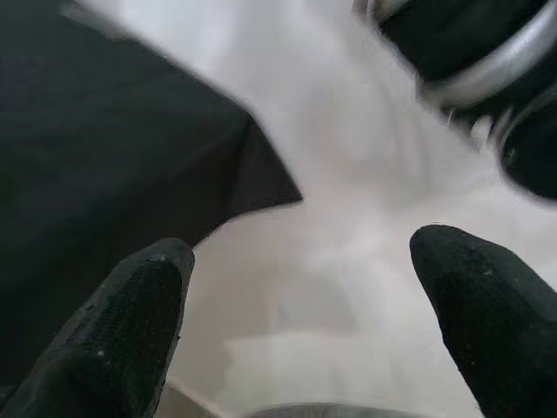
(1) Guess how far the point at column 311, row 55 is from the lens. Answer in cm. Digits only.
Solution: 33.2
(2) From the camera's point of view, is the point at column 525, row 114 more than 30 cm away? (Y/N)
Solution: N
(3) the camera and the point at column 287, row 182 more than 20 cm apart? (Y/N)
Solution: Y
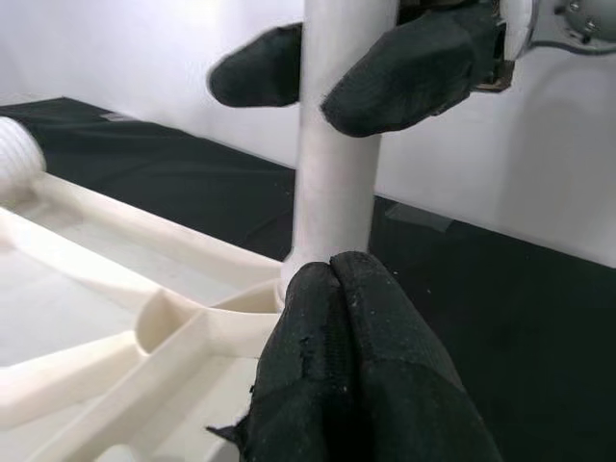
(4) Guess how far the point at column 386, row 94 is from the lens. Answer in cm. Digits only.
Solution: 12.0
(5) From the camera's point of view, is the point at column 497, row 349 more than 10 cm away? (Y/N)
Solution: Y
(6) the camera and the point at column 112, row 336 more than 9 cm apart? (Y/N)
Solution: Y
